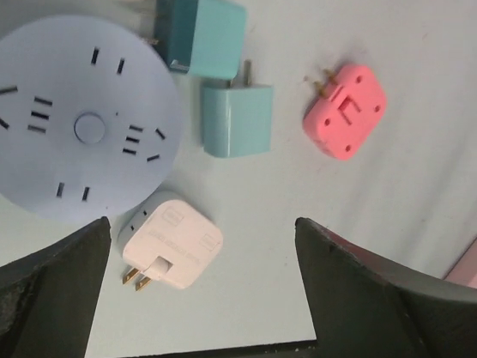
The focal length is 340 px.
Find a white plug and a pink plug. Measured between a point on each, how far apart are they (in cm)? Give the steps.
White plug: at (169, 242), depth ≈ 22.7 cm
Pink plug: at (350, 107), depth ≈ 25.7 cm
Difference across the image ≈ 16.8 cm
Depth difference = 25.7 − 22.7 = 3.0 cm
Straight-line distance = √(difference across the image² + depth difference²) = √(16.8² + 3.0²) = 17.1 cm
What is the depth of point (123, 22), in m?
0.18
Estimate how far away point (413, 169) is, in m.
0.35
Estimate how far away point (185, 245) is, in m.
0.23
